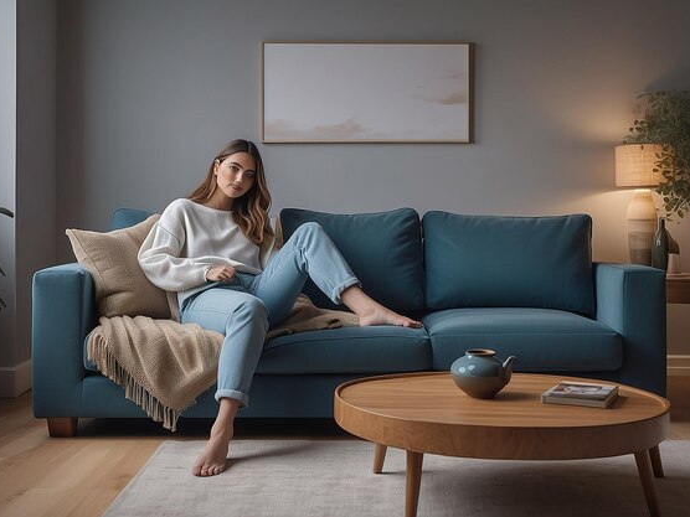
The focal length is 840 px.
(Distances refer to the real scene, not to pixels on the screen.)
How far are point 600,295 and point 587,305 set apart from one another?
0.09 m

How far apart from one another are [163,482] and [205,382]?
20.7 inches

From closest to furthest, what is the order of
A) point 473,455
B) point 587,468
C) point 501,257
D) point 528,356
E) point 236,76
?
point 473,455, point 587,468, point 528,356, point 501,257, point 236,76

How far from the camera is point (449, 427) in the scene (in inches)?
73.1

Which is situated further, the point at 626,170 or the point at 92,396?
the point at 626,170

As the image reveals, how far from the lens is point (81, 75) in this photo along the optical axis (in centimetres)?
427

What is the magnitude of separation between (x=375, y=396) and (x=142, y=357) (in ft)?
3.19

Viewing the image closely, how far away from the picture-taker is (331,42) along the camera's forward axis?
4.26m

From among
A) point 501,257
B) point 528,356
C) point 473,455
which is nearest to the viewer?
point 473,455

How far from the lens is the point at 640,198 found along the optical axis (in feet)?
13.7

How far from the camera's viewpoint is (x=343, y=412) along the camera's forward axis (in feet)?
6.89

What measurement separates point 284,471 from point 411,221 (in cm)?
151

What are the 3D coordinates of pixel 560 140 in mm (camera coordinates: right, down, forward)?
(1110, -608, 4311)

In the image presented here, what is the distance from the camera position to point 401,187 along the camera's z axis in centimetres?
431

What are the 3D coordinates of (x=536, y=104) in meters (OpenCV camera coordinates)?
(0.99, -0.79, 4.31)

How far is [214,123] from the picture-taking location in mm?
4297

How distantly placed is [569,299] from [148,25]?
249 centimetres

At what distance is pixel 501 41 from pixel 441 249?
4.29 feet

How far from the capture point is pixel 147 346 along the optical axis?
9.27ft

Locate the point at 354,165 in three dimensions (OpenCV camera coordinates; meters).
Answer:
(0.05, -0.48, 4.30)

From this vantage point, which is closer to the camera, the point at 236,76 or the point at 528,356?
the point at 528,356

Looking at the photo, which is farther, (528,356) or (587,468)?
(528,356)

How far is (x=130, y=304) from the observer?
3078 mm
